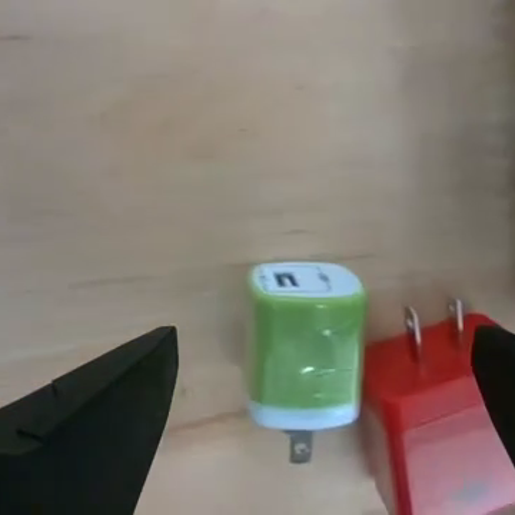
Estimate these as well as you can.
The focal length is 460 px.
Is the red plug-in block at (442, 415) to the left of the tool center point of the end effector? -> no
How far should the red plug-in block at (442, 415) move left/right, up/down and forward/back, in the camera's frame, to reach where the small green-and-white plug-in charger at (306, 342) is? [meters] Positive means right and up and forward. -> [-0.037, +0.023, -0.019]
